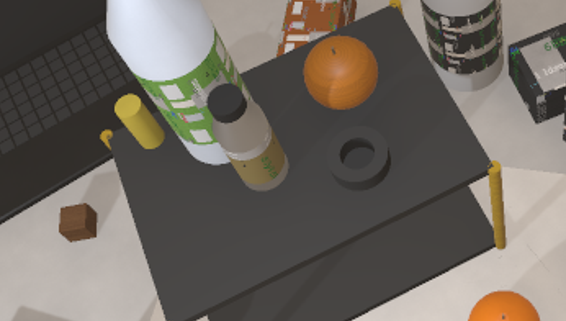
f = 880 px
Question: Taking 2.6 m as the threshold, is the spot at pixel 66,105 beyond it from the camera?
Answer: No

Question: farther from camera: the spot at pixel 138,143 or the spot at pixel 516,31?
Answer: The spot at pixel 516,31

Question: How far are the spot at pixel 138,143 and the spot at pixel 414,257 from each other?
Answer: 0.312 m

